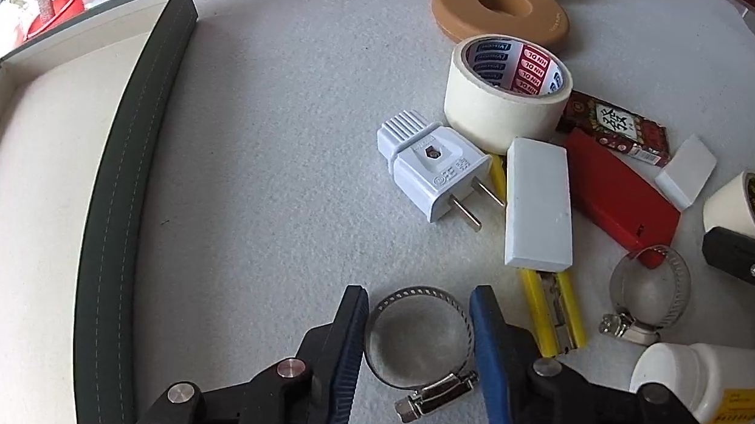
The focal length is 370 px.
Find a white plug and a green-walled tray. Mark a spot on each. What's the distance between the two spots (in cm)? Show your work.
White plug: at (427, 166), depth ≈ 13.4 cm
Green-walled tray: at (135, 154), depth ≈ 13.3 cm
Offset across the image ≈ 13.2 cm
Depth offset = 13.4 - 13.3 = 0.1 cm
Distance = √(offset across the image² + depth offset²) = √(13.2² + 0.1²) = 13.2 cm
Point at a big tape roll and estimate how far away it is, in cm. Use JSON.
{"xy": [506, 93], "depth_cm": 12.9}
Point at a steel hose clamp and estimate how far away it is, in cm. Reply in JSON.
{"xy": [434, 392], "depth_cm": 10.8}
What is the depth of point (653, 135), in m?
0.164
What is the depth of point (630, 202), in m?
0.143
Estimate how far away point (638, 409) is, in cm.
6.1
